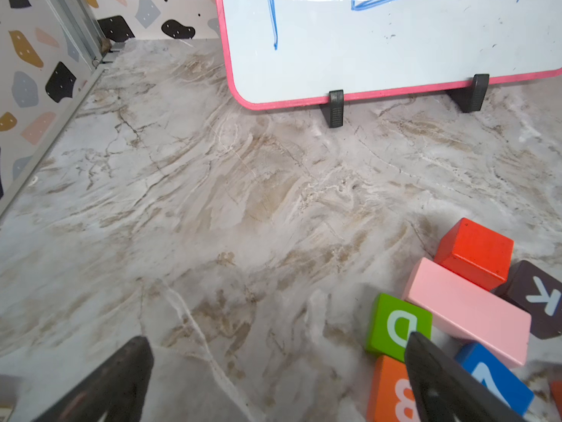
<question>Which gripper side, right or left, should face the block located at (x=471, y=314) for a sideways push, as the camera sees it?</question>
<answer>right</answer>
<question>Suppose a camera move to centre the whiteboard located at (x=372, y=30) is too small. Which side of centre will the whiteboard located at (x=372, y=30) still be on, left or right?</question>
<answer>right</answer>
